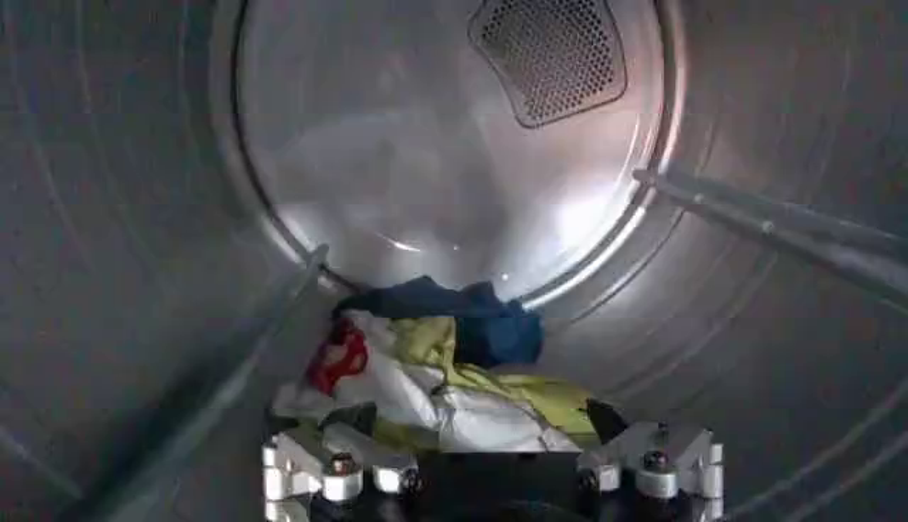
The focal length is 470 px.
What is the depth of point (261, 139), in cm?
58.8
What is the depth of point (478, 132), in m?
0.632
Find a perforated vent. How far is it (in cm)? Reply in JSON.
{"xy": [552, 54], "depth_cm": 59.9}
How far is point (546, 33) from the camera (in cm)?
58.9
